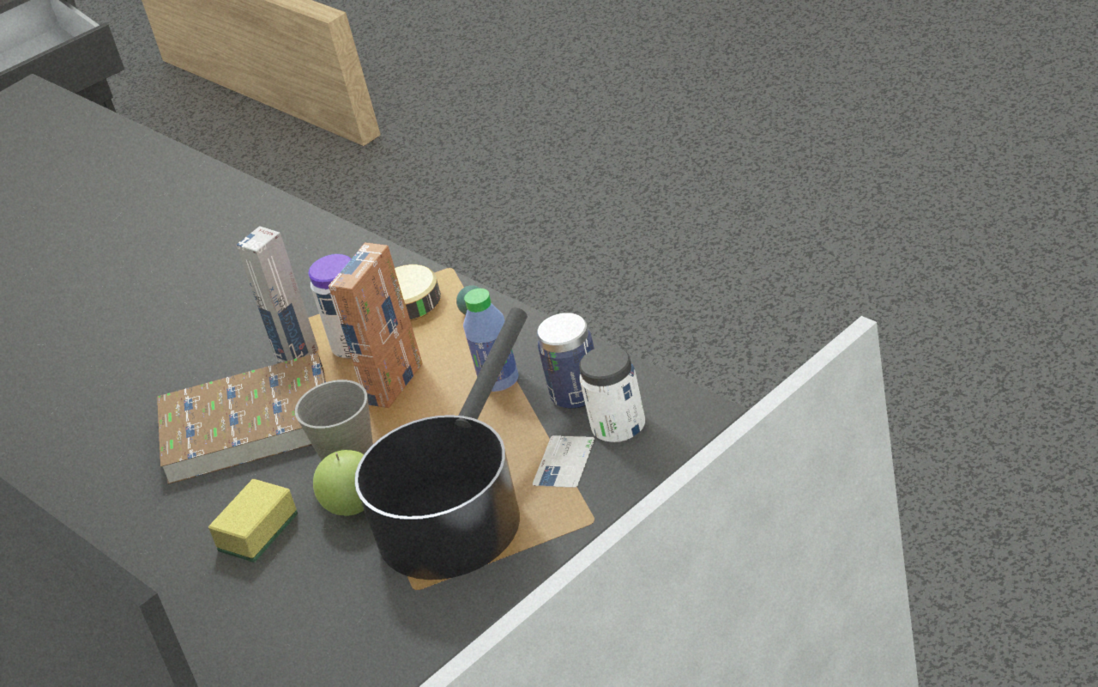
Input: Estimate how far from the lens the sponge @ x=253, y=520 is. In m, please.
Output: 2.26 meters.
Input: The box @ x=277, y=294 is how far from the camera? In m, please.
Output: 2.48 meters.
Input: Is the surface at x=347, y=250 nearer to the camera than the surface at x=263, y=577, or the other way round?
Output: The surface at x=263, y=577.
